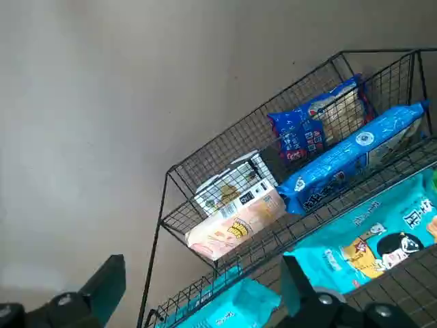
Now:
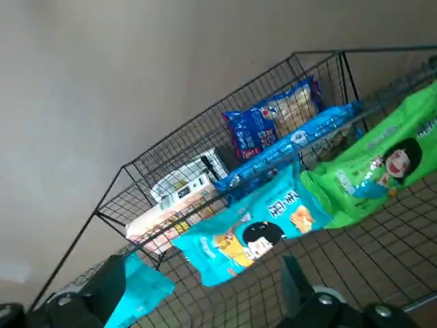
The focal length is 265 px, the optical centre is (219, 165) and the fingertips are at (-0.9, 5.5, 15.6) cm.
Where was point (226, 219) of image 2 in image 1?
[341, 229]
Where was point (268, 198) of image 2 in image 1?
[403, 208]
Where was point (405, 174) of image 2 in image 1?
out of view
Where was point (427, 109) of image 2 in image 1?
out of view
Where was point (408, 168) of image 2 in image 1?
out of view
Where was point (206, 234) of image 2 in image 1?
[330, 246]
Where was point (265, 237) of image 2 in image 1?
[403, 248]
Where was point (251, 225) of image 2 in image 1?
[387, 236]
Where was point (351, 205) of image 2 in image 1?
out of view
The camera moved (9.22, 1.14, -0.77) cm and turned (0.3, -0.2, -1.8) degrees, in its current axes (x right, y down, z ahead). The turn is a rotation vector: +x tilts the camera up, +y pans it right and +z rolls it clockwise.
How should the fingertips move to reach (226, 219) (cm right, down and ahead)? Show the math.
Same point in image 1: (341, 229)
Lens distortion: small
Without the rotation = (341, 229) rotated by (-0.3, 0.2, 1.8) degrees = (340, 234)
Disparity in x = 340 - 226 = 114 px
Pixels from centre = 340 - 219 = 121 px
Depth = (focal length · move right - pixels from centre · move ahead) / disparity = (265 · 9.22 - 121 · (-0.77)) / 114 = (2443.3 - (-93.17)) / 114 = 2536.47 / 114 = 22.2 cm
Right of the camera = (x - centre x) · depth / focal length = (226 - 219) · 22.2 / 265 = 0.6 cm
Down from the camera = (y - centre y) · depth / focal length = (219 - 165) · 22.2 / 265 = 4.5 cm
Offset = (right, down, depth) - fingertips = (0.6, 4.5, 22.2) - (-0.9, 5.5, 15.6) = (1.5, -1.0, 6.6) cm
Between the fingers? no
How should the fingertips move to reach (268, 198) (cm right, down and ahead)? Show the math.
Same point in image 1: (403, 208)
Lens distortion: small
Without the rotation = (403, 208) rotated by (-0.3, 0.2, 1.8) degrees = (403, 215)
Disparity in x = 403 - 268 = 135 px
Pixels from centre = 403 - 219 = 184 px
Depth = (focal length · move right - pixels from centre · move ahead) / disparity = (265 · 9.22 - 184 · (-0.77)) / 135 = (2443.3 - (-141.68)) / 135 = 2584.98 / 135 = 19.1 cm
Right of the camera = (x - centre x) · depth / focal length = (268 - 219) · 19.1 / 265 = 3.5 cm
Down from the camera = (y - centre y) · depth / focal length = (198 - 165) · 19.1 / 265 = 2.4 cm
Offset = (right, down, depth) - fingertips = (3.5, 2.4, 19.1) - (-0.9, 5.5, 15.6) = (4.4, -3.1, 3.5) cm
Between the fingers? no
